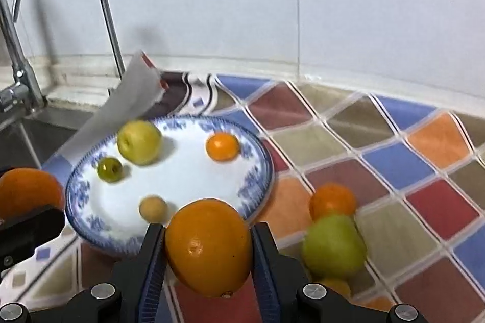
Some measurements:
How far should the jaws open to grab the green apple at pixel (139, 138)?
Options: 48 millimeters | 23 millimeters | 11 millimeters | 5 millimeters
Answer: 48 millimeters
please estimate depth for the smaller orange at pixel (332, 197)
Options: 242 millimeters | 418 millimeters
Answer: 242 millimeters
Roughly how far is the green apple at pixel (139, 138) from the smaller orange at pixel (332, 197) in the actual scene?
Options: 200 millimeters | 110 millimeters
Answer: 200 millimeters
